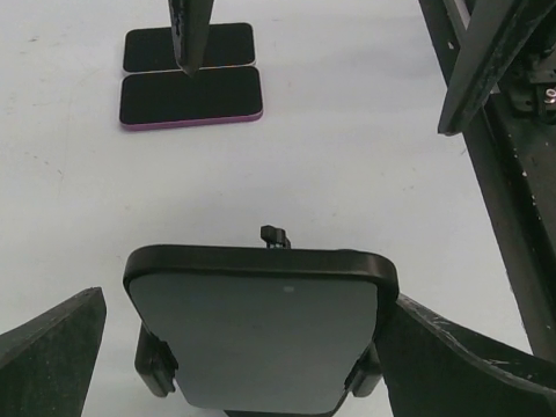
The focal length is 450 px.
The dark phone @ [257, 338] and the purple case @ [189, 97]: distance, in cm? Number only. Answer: 36.2
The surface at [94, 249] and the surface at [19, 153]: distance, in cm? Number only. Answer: 14.5
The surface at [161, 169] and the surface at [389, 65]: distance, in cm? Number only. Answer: 26.7
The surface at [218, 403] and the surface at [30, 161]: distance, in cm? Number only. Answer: 34.1
